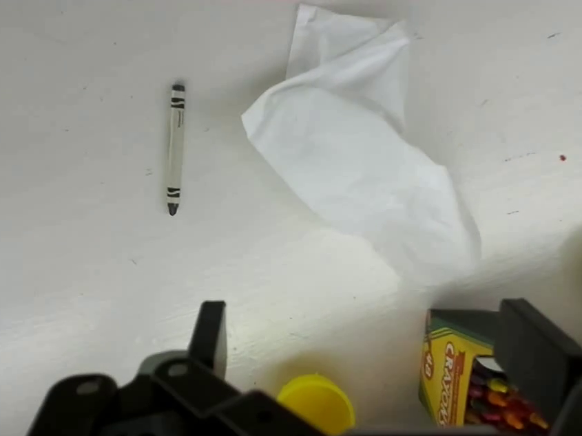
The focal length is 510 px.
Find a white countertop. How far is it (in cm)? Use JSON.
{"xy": [30, 289], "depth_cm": 37.7}
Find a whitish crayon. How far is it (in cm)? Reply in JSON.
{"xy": [175, 147], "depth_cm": 35.6}
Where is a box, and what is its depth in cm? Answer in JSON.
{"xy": [443, 377], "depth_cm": 34.1}
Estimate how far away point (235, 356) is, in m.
0.39
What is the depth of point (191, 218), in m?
0.37
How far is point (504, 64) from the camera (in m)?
0.35
